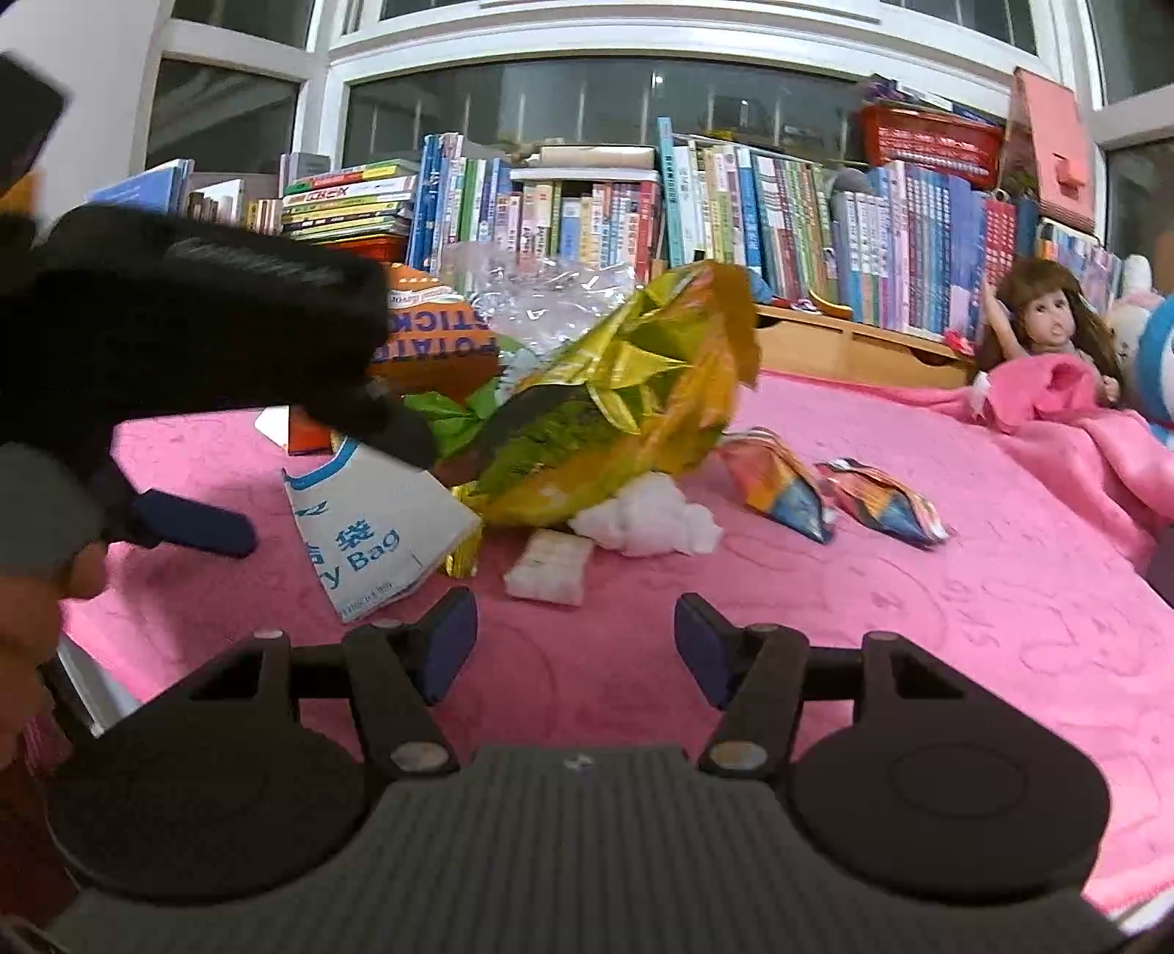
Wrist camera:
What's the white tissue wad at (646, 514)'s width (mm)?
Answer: 32
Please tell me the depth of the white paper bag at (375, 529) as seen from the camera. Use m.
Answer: 0.202
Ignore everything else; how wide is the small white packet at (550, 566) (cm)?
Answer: 2.5
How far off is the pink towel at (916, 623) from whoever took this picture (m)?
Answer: 0.184
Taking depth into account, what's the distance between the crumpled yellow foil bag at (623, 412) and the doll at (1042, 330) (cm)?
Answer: 56.3
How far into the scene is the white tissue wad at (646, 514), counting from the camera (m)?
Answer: 0.208
